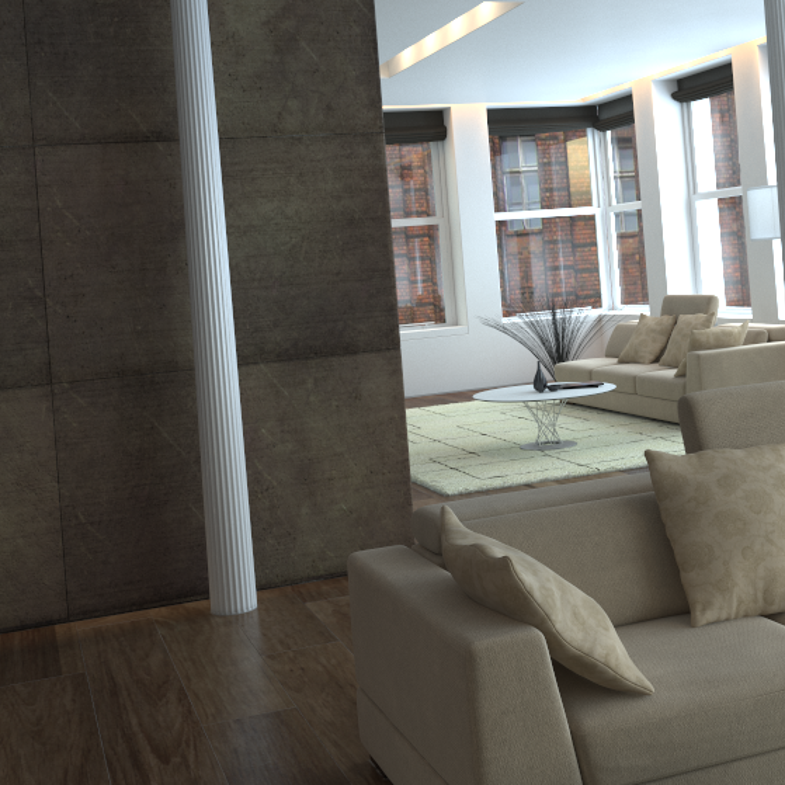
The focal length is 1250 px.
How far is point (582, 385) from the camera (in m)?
8.972
